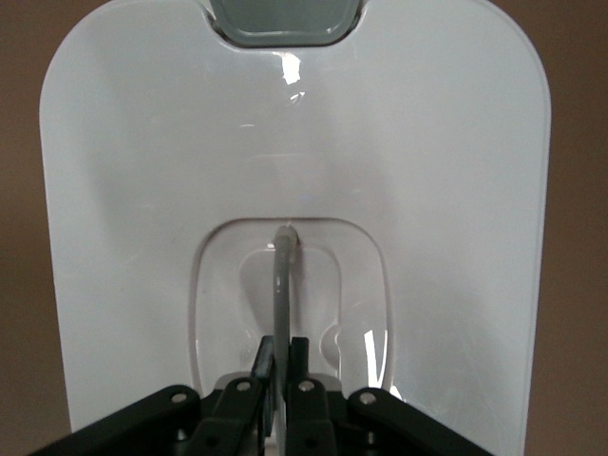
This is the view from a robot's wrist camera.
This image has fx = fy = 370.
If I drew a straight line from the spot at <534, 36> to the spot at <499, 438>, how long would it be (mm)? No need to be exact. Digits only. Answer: 326
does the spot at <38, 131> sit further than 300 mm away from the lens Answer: yes
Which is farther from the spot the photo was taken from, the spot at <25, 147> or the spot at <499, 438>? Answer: spot at <25, 147>
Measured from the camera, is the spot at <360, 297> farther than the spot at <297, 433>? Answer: yes
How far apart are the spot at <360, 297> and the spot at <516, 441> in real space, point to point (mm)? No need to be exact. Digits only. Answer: 107
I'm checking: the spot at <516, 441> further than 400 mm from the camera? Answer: no
